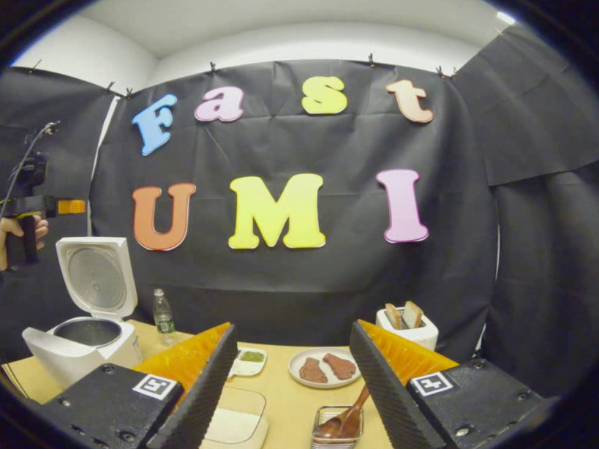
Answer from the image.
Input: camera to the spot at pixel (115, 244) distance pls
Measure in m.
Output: 0.408 m
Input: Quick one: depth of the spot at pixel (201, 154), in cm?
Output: 87.6 cm
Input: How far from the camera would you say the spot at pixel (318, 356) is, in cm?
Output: 59.8 cm
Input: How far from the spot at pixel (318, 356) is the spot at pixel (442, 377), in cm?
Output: 65.7 cm
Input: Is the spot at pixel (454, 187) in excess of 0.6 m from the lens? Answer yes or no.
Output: Yes
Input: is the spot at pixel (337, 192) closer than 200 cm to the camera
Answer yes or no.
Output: Yes
